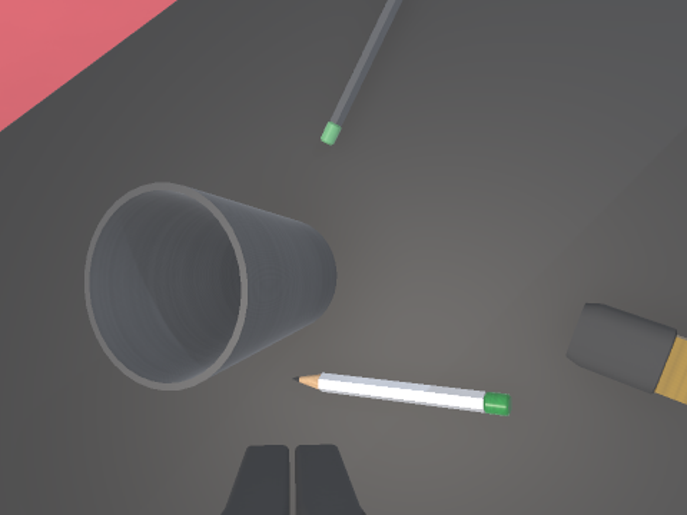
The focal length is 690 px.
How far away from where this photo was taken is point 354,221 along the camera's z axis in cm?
34.6

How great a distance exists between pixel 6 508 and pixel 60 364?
0.390 feet

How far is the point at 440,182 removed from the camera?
0.33 m

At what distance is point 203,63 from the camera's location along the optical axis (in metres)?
0.38

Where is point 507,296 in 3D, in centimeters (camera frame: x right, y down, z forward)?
(7.4, 1.8, 31.6)

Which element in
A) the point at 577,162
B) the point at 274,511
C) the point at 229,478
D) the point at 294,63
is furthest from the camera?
the point at 229,478

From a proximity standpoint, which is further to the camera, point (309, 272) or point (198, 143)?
point (198, 143)

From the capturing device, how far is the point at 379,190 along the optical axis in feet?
1.12

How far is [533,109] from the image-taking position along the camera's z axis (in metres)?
0.31

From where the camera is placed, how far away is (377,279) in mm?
342

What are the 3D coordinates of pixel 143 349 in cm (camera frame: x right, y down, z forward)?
(-8.7, 4.0, 29.4)

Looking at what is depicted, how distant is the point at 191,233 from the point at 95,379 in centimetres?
15.6

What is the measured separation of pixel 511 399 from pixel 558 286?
2.17 inches

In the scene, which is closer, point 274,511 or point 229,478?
point 274,511

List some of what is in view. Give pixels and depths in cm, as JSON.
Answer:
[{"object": "plug", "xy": [639, 352], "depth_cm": 27.8}, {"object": "pencil", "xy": [411, 392], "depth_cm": 32.6}, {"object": "cup", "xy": [192, 283], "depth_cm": 33.8}]

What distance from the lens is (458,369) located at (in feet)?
1.07

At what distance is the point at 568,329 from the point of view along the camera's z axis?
30.5 centimetres

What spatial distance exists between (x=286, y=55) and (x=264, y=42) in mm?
17
